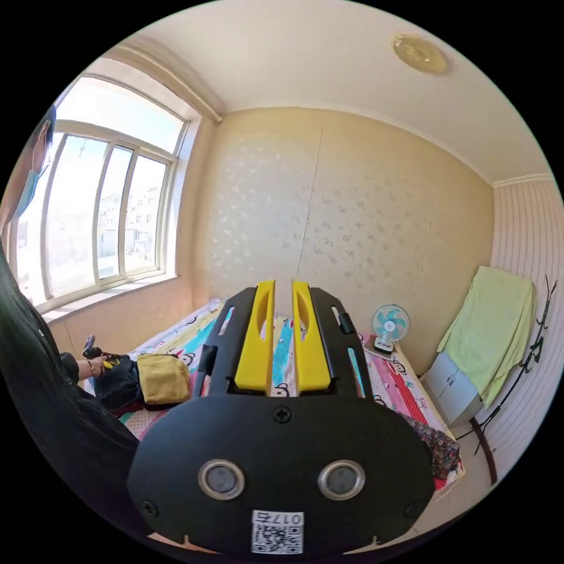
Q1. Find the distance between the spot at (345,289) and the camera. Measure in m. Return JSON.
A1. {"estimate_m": 1.59}

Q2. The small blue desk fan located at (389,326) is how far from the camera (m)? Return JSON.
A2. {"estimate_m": 1.33}

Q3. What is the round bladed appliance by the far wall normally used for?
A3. It is a fan, used to blow air and keep people cool.

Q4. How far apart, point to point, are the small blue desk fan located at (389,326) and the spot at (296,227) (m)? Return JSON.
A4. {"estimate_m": 1.30}

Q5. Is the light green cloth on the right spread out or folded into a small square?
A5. Spread out and draped

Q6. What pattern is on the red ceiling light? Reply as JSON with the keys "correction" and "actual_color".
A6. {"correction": "The ceiling light is not red.", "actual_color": "yellowish gold"}

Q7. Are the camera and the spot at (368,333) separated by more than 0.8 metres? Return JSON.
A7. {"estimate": true}

